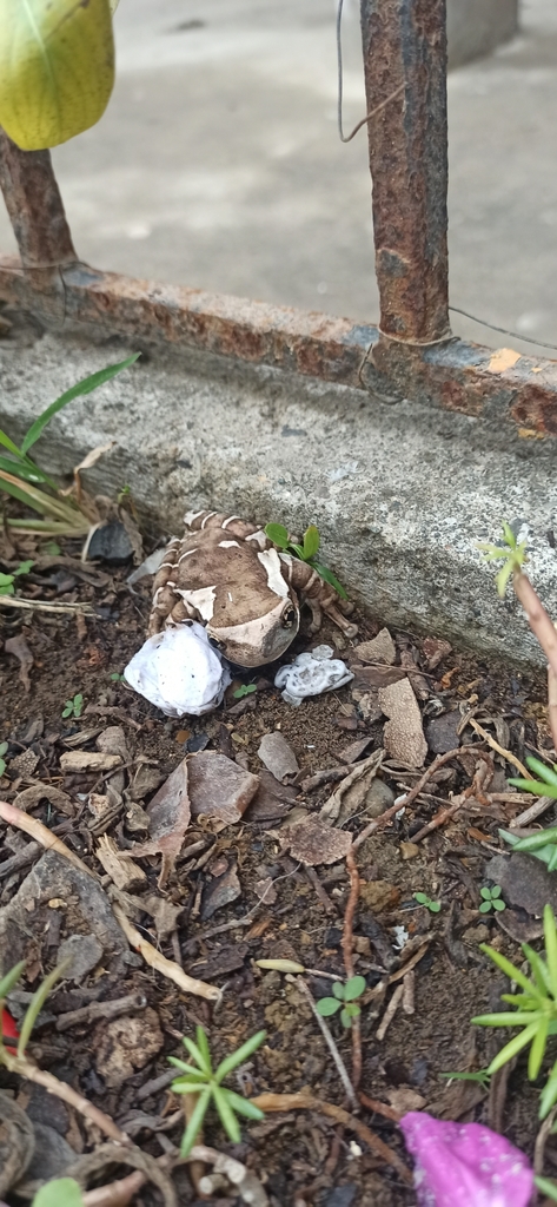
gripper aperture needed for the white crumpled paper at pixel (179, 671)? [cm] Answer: 3.3
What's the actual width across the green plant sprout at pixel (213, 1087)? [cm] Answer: 3.1
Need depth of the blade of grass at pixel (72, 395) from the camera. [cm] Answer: 46.4
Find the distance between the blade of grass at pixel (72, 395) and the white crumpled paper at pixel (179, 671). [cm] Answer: 11.2
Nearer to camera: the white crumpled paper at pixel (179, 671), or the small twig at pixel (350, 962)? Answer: small twig
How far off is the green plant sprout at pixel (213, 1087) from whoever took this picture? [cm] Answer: 31.5
